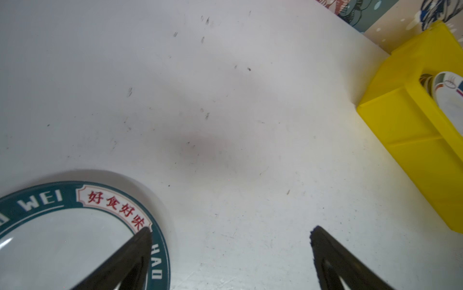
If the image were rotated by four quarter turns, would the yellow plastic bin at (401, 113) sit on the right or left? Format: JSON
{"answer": "right"}
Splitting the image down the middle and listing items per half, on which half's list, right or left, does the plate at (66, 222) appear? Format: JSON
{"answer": "left"}
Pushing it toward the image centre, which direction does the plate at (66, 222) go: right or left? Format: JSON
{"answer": "right"}
